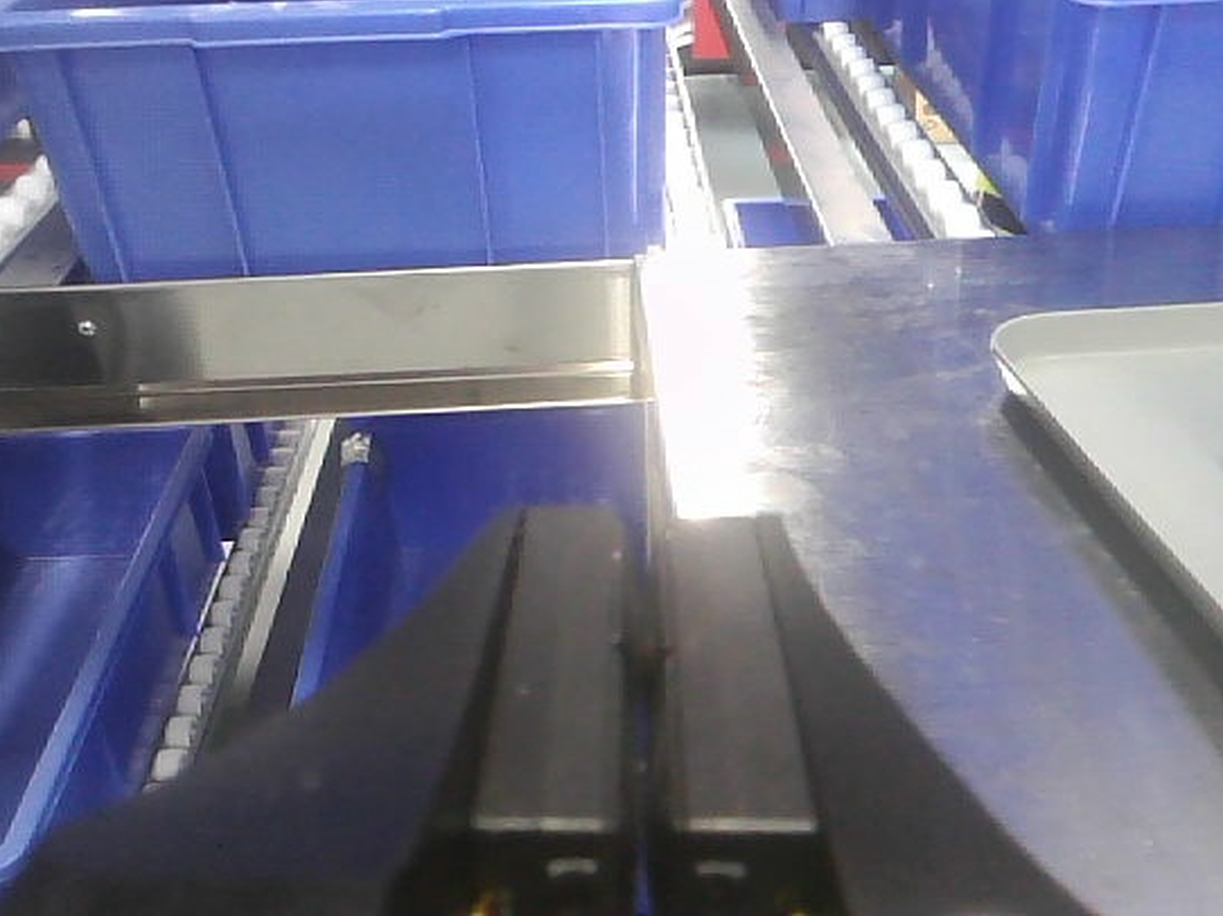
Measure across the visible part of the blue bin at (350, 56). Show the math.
Actual size ≈ 31.8 cm
Endpoints: (21, 72), (664, 42)
Size in the image = √((664 − 21)² + (72 − 42)²) = 644 px
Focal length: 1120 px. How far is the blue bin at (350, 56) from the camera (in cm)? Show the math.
Distance from the camera = focal length × actual size ÷ size in the image = 1120 × 31.8 ÷ 644 = 55.3 cm
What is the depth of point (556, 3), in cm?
54.1
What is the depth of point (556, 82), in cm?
56.9
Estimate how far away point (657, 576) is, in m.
0.11
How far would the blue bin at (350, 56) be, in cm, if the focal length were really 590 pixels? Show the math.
Distance from the camera = focal length × actual size ÷ size in the image = 590 × 31.8 ÷ 644 = 29.1 cm
